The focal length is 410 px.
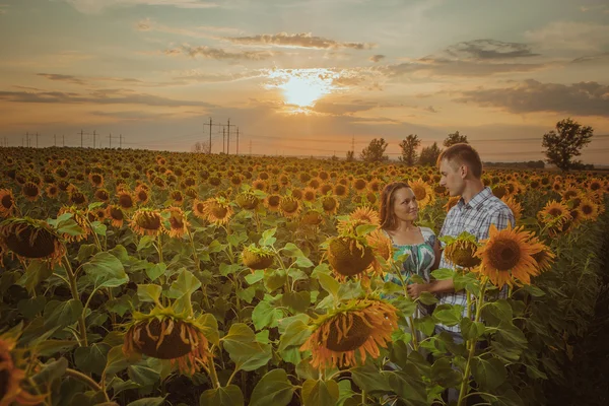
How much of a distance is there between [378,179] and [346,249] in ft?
30.3

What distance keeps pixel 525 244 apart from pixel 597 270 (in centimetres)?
801

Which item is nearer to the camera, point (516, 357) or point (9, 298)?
point (516, 357)

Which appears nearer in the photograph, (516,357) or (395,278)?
(516,357)

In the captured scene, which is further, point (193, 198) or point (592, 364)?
point (193, 198)

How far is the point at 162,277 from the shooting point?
159 inches

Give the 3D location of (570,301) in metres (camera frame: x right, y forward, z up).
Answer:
(3.72, 5.78, -1.38)

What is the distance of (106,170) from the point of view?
45.3ft

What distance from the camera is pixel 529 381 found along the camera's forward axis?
459 centimetres

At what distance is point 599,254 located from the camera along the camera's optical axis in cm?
973

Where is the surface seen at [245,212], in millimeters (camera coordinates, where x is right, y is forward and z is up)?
(-710, 4949, -115)

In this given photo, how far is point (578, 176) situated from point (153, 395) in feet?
70.3

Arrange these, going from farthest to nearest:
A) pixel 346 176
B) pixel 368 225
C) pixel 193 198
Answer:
pixel 346 176, pixel 193 198, pixel 368 225

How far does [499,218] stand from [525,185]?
11486 millimetres

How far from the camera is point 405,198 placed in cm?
407

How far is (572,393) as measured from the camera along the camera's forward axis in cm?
444

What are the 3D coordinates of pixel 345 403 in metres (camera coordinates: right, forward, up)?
(0.19, 1.88, -0.91)

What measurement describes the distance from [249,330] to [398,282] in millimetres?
2236

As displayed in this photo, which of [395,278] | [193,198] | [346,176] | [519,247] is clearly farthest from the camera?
[346,176]

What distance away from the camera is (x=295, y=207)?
20.2 ft

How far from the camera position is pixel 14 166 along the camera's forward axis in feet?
45.2

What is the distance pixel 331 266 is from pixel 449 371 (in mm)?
884

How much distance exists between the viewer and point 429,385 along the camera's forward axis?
2.46 meters
